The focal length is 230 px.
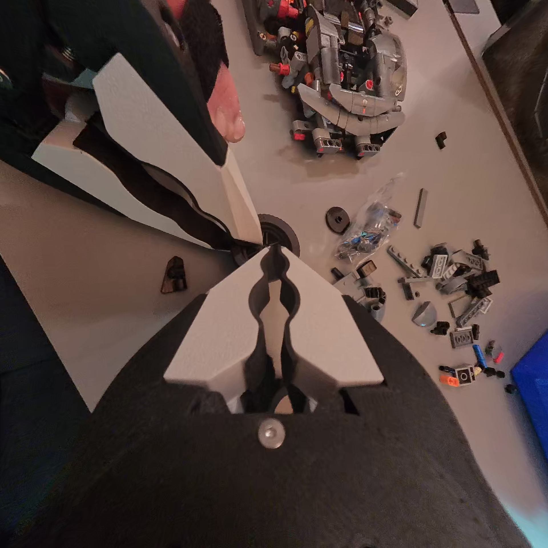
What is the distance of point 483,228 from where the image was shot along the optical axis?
0.290 metres

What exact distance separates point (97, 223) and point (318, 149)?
6.40 inches

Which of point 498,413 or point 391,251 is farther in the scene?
point 498,413

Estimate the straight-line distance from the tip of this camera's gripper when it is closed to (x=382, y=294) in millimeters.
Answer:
96

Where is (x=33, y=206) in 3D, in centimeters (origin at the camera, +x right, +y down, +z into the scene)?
(-12.9, -3.6, 12.3)

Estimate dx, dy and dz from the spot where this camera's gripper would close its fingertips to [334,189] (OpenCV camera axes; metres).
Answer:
(0.053, -0.061, 0.054)

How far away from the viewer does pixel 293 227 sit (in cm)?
18.4

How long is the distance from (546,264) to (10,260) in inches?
22.88

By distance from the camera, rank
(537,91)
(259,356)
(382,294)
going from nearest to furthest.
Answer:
(259,356) → (382,294) → (537,91)

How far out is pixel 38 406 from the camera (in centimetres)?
23.1

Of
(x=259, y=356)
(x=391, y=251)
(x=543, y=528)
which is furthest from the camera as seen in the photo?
(x=543, y=528)

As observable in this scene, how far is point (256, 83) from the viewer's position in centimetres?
19.2

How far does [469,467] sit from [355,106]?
0.696ft

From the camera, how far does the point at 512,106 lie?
36.0cm

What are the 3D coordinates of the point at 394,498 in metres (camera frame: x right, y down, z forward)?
(0.021, 0.040, 0.041)

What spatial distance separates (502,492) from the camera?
0.225 m

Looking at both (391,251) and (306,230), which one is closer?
(306,230)

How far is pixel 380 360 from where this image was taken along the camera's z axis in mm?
69

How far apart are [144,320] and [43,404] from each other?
213mm

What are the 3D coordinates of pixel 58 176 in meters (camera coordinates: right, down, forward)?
(-0.093, -0.042, 0.100)

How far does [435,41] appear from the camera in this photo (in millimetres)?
319

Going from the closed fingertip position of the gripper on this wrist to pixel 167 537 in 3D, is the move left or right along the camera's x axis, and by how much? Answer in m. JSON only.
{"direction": "left", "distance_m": 0.018}

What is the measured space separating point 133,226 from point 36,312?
64mm

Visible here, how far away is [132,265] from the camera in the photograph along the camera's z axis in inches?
5.40

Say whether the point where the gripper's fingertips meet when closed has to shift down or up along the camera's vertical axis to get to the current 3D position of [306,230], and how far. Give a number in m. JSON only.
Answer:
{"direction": "up", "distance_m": 0.021}

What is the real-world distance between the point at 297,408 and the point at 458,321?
0.196 metres

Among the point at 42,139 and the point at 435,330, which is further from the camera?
the point at 435,330
